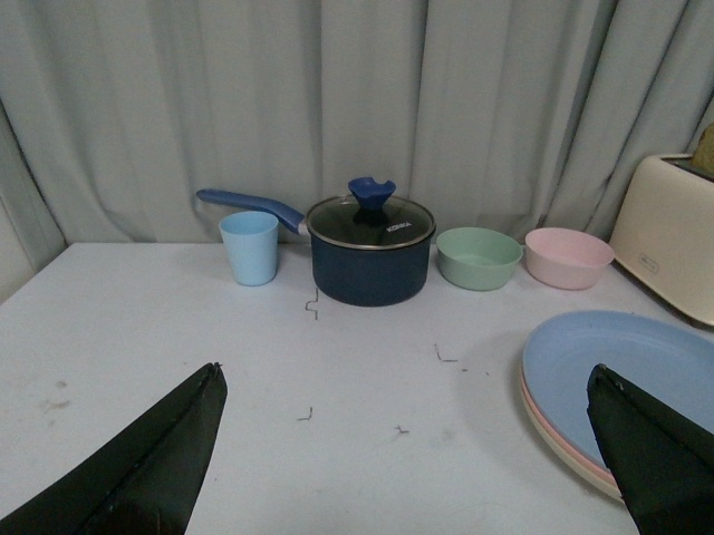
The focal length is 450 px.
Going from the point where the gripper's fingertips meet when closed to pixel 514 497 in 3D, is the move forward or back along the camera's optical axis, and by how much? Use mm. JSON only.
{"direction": "forward", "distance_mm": 249}

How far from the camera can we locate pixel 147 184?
0.63m

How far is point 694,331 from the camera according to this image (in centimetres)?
54.2

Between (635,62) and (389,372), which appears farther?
(635,62)

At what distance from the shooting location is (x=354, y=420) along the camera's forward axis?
416mm

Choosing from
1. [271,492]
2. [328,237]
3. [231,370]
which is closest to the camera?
[271,492]

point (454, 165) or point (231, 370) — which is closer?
point (231, 370)

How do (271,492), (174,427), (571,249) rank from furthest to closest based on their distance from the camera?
(571,249), (271,492), (174,427)

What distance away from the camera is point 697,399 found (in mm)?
425

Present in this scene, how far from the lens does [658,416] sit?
81 millimetres

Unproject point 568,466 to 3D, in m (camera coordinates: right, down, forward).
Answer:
(0.180, 0.163, 0.375)

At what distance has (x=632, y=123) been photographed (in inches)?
23.78

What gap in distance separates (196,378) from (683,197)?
0.64m

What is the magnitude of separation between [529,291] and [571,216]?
166 mm

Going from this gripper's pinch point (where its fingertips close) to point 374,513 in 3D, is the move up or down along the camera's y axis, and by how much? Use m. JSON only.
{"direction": "down", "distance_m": 0.162}

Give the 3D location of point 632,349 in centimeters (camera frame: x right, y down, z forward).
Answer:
(29.7, 8.1, 47.6)

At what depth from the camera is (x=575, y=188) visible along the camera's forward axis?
0.66 metres

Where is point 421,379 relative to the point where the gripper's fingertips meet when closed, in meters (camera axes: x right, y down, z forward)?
(0.058, 0.089, 0.363)

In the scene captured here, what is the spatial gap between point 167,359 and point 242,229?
209 millimetres

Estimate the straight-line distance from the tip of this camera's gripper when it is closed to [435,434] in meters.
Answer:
0.33

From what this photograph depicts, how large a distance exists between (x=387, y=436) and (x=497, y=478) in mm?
98

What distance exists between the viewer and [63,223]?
675 mm

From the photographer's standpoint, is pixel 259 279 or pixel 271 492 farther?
pixel 259 279

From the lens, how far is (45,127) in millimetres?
575

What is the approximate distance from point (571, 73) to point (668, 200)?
207 millimetres

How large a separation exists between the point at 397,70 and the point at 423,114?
0.210ft

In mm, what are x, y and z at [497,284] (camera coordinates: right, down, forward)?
(192, 15, 608)
